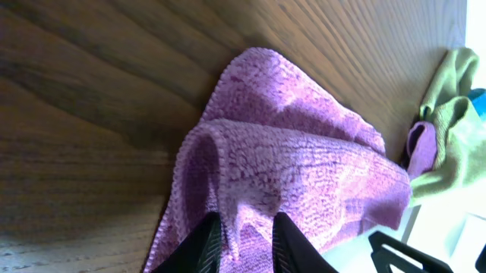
lateral offset of the purple cloth @ (x=421, y=141) from the gripper fingers?
A: right by 28.3 cm
B: left by 28.3 cm
Answer: A
What's the z-distance of the purple cloth @ (x=421, y=141) from the camera?
A: 20.6 cm
B: 74.3 cm
C: 39.2 cm
D: 141.0 cm
Answer: C
